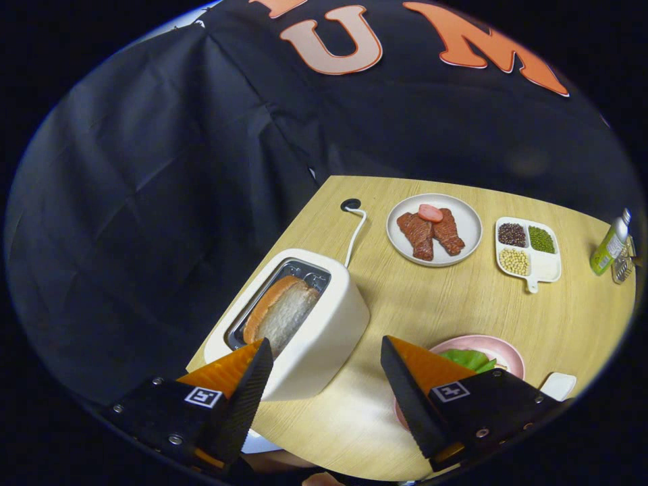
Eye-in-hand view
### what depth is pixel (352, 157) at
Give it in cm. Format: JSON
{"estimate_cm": 85.4}

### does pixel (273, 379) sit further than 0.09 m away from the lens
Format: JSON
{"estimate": true}

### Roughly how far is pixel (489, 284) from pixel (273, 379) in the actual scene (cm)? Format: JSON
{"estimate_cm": 38.6}

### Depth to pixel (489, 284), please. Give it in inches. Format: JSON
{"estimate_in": 12.4}

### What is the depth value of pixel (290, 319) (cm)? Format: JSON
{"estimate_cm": 20.8}

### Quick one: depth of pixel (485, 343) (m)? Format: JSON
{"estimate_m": 0.230}

